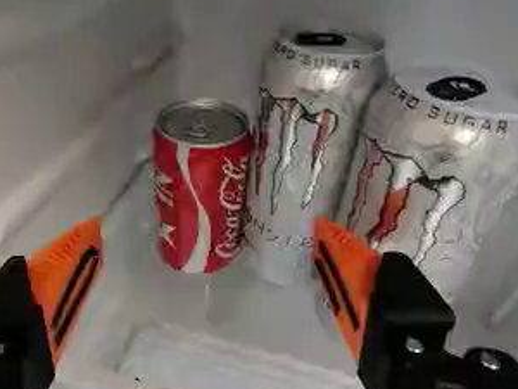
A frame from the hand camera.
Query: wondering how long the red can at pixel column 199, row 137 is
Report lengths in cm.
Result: 10.9 cm end to end.
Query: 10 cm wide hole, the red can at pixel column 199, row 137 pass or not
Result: Yes.
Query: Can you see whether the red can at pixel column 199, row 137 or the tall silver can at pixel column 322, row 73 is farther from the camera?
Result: The red can is the farther one.
